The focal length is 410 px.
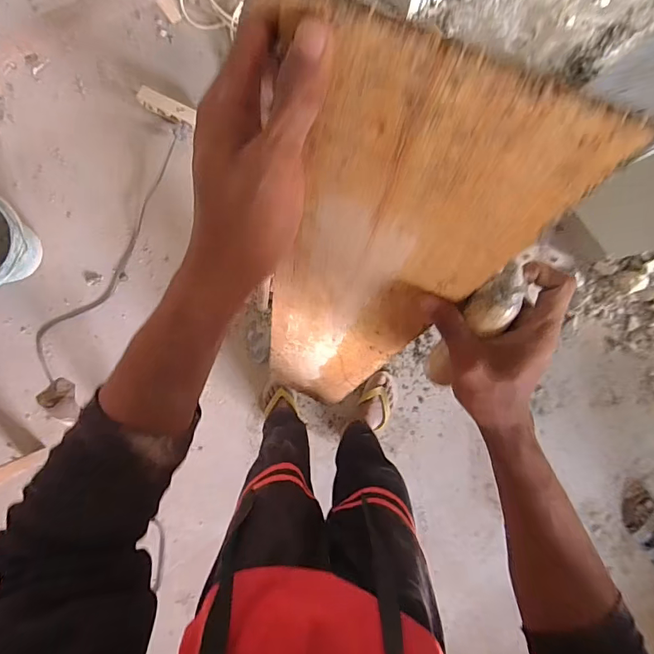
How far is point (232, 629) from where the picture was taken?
1.443ft

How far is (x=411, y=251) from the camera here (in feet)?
0.864

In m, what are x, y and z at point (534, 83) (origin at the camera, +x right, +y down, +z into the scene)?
(0.073, -0.087, 0.140)

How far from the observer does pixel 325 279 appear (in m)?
0.352

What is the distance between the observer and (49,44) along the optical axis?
1.167 m

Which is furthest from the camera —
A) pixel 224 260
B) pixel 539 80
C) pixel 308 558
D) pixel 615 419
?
pixel 615 419

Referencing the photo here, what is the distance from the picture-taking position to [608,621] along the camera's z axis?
12.45 inches

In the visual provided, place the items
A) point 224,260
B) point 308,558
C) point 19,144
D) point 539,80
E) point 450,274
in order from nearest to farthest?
point 539,80 < point 224,260 < point 450,274 < point 308,558 < point 19,144

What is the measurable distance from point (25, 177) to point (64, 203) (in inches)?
4.84

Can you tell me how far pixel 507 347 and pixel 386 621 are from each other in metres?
0.390

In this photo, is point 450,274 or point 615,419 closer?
point 450,274

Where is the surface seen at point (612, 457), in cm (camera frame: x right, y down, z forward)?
(85.9, 38.4, 129.0)

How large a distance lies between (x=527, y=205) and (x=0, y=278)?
1.300 metres

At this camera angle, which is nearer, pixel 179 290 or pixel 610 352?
pixel 179 290

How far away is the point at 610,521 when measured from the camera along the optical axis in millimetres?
1279

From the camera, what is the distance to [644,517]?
1251 millimetres

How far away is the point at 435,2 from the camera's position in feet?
3.916

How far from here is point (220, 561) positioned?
57.2 centimetres

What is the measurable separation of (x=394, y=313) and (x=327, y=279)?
0.214ft

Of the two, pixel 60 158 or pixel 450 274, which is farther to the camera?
pixel 60 158

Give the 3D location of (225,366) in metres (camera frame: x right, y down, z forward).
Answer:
(-0.304, 0.110, 1.236)

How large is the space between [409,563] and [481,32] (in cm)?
146.7

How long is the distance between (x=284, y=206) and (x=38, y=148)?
137.9 centimetres
